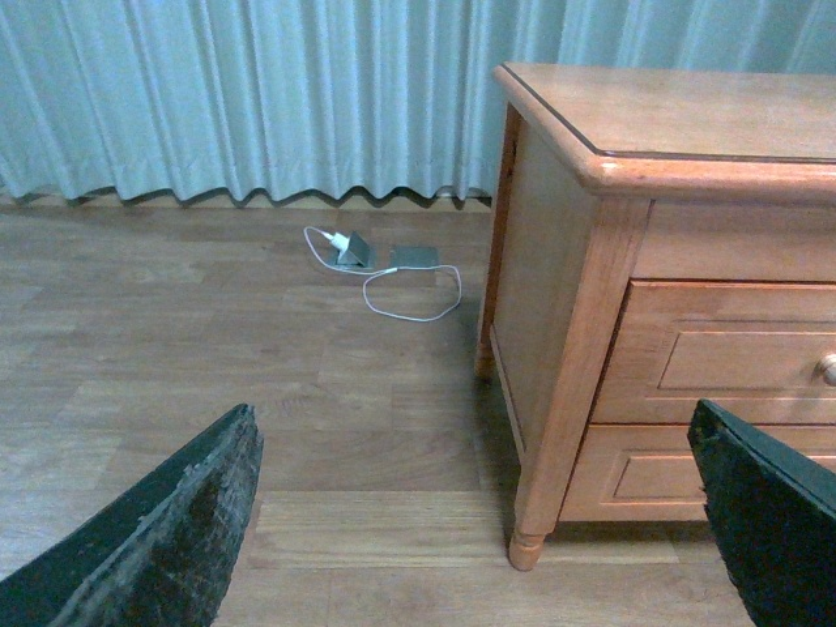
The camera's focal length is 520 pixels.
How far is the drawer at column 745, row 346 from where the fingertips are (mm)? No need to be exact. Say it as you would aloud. four hundred eighteen millimetres
